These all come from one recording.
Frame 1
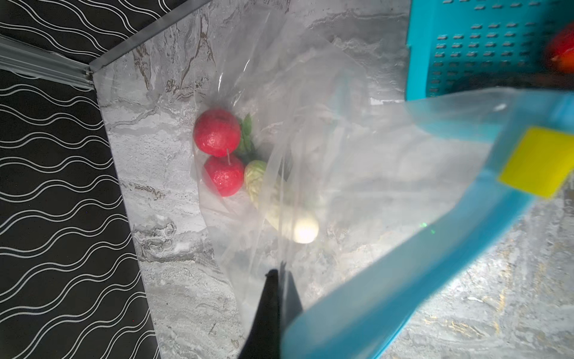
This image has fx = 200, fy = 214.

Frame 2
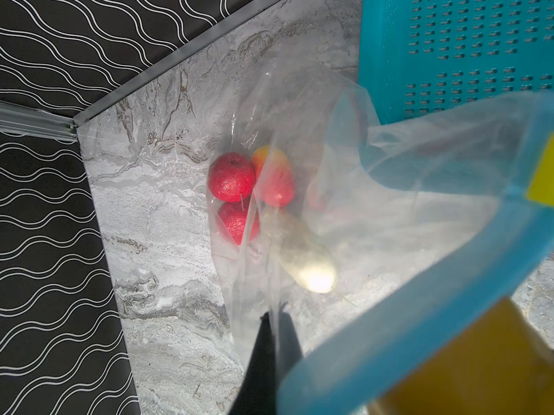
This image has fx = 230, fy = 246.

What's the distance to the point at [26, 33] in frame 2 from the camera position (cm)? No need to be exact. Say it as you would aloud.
Thirty centimetres.
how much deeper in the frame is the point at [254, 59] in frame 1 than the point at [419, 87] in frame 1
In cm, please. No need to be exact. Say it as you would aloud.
Fourteen centimetres.
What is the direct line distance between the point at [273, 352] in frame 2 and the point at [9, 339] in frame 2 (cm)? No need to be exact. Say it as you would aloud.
Fifty-one centimetres.
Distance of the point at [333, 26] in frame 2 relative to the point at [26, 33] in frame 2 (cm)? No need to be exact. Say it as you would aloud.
Forty-one centimetres.
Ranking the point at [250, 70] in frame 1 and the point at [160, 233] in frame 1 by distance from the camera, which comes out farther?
The point at [160, 233] in frame 1.
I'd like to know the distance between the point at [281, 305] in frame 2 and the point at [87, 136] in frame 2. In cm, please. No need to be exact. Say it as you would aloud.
Forty-six centimetres.
